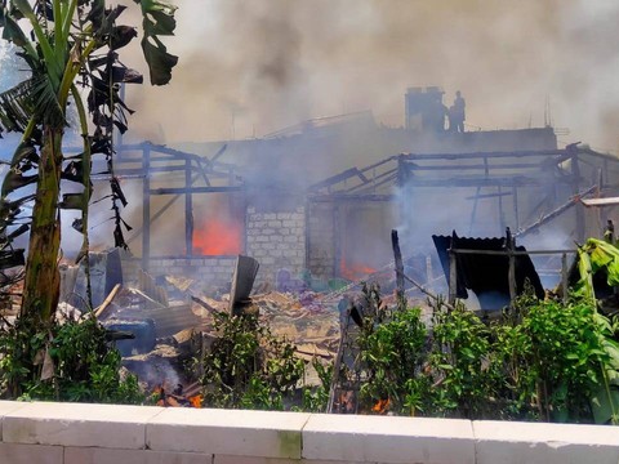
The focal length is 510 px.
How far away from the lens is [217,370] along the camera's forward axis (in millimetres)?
3549

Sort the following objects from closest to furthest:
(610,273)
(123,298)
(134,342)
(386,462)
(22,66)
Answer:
(386,462), (610,273), (134,342), (123,298), (22,66)

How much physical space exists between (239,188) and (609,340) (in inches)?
492

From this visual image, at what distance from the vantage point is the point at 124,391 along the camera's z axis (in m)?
3.42

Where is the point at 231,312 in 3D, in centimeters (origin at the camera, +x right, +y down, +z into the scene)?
(-96, 99, 630)

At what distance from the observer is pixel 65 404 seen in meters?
2.74

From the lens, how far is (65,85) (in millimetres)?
4232

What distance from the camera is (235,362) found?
3517mm

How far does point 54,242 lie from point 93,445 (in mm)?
2134

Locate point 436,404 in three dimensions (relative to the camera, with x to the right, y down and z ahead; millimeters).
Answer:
(728, 989, 2943)

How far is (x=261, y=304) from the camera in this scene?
13212 mm

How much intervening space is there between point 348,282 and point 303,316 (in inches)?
148

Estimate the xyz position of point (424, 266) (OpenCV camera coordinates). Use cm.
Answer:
(301, 89, 1339)

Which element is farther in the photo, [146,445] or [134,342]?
[134,342]

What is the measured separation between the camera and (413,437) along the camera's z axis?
7.15 feet

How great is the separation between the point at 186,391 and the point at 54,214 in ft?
6.95

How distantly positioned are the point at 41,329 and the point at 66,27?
2.48m

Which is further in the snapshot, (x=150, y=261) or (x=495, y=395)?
(x=150, y=261)

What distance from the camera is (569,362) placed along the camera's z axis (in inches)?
116

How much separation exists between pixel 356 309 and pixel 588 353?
2.04 m

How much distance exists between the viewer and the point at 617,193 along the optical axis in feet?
47.2

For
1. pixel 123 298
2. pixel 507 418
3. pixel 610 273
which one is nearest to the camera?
pixel 507 418

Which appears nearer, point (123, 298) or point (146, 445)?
point (146, 445)
